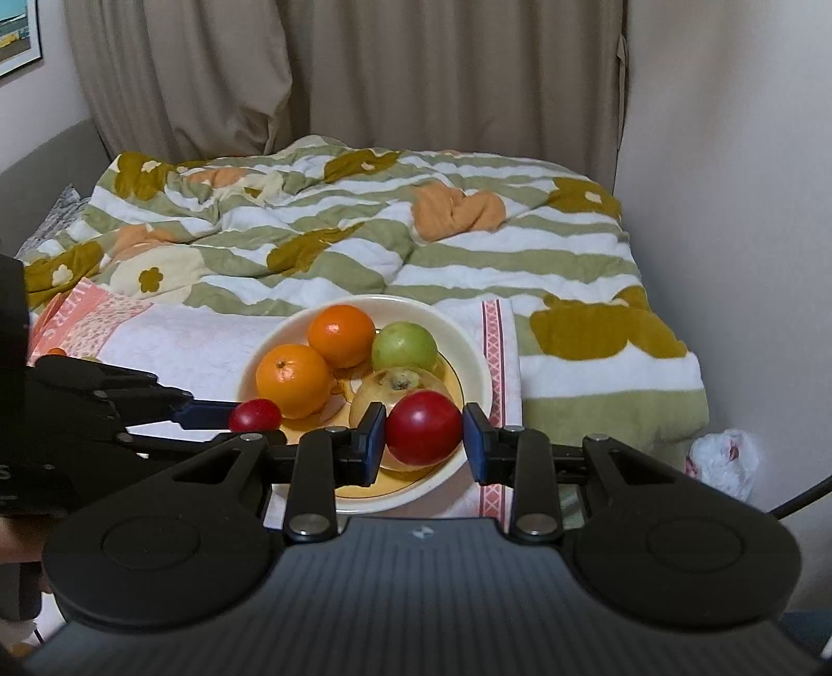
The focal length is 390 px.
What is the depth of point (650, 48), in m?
0.719
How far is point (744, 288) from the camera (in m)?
0.515
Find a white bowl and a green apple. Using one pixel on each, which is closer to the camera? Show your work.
White bowl: pixel (455, 343), depth ≈ 32.1 cm
Green apple: pixel (403, 343), depth ≈ 29.1 cm
Compare the depths: 29.1 < 32.1
Closer to the camera: green apple
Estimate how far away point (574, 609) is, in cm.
3.7
